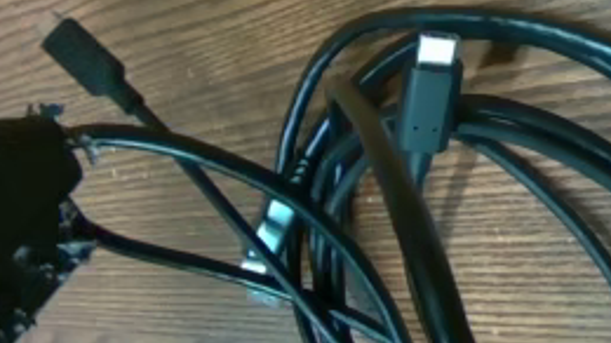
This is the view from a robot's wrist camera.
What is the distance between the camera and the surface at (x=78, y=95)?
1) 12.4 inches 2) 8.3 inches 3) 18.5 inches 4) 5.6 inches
1
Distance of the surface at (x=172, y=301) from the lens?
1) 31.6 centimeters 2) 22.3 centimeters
1
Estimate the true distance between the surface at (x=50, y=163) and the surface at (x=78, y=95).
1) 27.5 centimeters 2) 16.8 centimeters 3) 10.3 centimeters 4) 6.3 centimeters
2
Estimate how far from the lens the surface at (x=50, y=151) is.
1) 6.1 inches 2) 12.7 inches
1
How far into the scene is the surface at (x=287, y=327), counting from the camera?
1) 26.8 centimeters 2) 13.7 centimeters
1
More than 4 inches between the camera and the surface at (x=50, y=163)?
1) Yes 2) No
1
